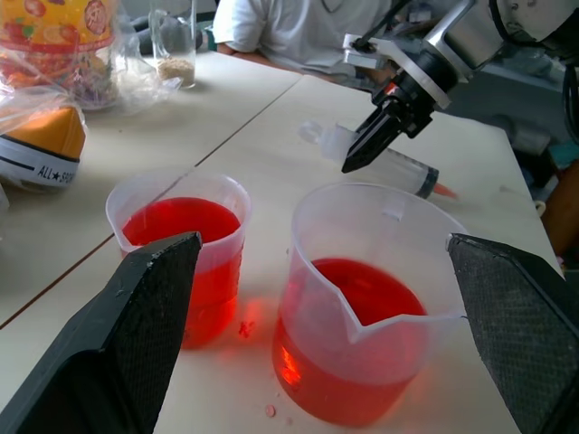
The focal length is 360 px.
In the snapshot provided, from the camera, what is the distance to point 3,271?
0.791 feet

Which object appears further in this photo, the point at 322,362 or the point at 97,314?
the point at 322,362

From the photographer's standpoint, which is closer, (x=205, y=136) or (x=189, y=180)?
(x=189, y=180)

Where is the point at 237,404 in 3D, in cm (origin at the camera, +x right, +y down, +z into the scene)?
(-3.0, 10.5, 20.0)

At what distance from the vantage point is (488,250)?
0.082 meters

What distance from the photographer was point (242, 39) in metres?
0.895

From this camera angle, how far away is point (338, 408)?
0.639ft

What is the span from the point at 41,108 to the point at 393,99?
30.4cm

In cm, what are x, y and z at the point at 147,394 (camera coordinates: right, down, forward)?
(-2.7, 3.3, 6.6)

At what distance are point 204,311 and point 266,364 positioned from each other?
0.054 metres

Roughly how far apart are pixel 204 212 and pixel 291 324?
92mm

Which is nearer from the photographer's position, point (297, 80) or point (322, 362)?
point (322, 362)

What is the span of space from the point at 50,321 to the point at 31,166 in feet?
0.407

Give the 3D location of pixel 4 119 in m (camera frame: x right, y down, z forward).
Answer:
(-0.215, -0.074, 0.262)

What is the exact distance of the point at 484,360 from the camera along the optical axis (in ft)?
0.273

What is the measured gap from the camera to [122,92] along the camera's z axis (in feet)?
1.427

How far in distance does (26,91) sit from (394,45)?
0.329 meters

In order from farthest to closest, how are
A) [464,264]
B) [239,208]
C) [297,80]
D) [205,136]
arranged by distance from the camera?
[297,80] > [205,136] > [239,208] > [464,264]

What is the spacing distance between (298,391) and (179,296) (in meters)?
0.145

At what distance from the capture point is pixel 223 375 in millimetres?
212

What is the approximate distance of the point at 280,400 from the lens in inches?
8.12

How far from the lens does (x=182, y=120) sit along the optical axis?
455mm

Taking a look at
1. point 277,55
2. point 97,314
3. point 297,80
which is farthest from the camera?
point 277,55
